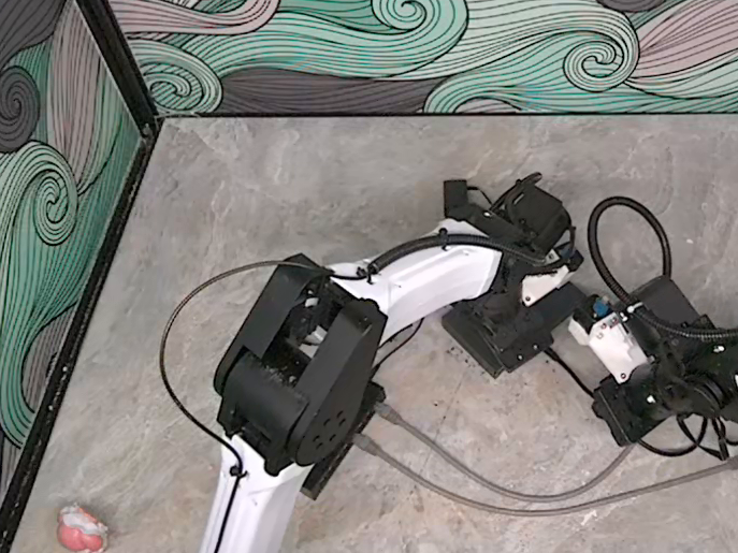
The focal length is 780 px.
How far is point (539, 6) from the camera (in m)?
1.139
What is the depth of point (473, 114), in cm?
127.1
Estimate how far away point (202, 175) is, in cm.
117.7
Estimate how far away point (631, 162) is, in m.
1.196
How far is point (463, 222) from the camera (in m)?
0.723
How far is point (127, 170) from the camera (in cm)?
123.2
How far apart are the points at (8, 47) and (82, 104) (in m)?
0.181
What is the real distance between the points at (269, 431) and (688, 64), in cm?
90.5
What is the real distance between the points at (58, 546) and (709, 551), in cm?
67.5
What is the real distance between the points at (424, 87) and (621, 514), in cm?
69.9
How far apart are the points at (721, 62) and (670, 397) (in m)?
0.657
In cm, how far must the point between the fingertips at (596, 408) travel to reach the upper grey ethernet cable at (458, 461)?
16.9
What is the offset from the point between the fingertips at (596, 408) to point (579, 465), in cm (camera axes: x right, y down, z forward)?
-2.2, 6.1, -1.4
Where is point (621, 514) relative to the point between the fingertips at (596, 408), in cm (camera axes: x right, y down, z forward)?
2.0, 10.2, -4.9
